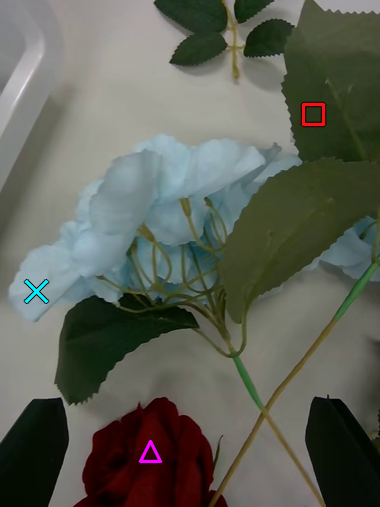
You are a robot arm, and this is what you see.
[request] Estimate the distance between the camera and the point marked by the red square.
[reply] 7.1 inches
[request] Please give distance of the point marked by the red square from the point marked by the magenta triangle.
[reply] 8.2 inches
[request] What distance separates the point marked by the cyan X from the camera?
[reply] 5.3 inches
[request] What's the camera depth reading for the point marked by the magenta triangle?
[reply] 6.3 inches
